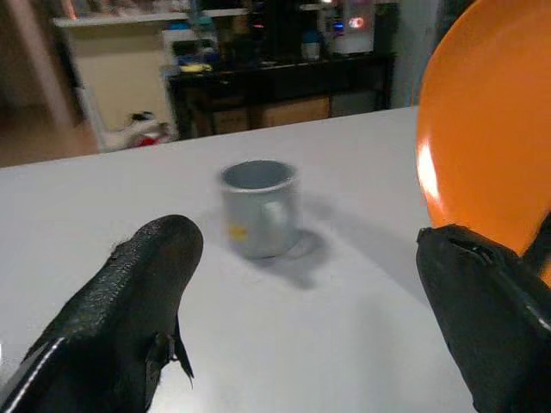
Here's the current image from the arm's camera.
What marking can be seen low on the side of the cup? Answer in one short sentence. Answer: There is a small yellow mark near the bottom of its side.
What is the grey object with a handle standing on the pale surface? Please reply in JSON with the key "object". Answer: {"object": "mug"}
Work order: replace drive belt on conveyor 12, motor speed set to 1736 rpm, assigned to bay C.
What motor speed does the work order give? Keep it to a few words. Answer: 1736 rpm
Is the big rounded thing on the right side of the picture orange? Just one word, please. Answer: Yes
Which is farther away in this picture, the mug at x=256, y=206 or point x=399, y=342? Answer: mug at x=256, y=206
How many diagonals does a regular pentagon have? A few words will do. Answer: Five diagonals
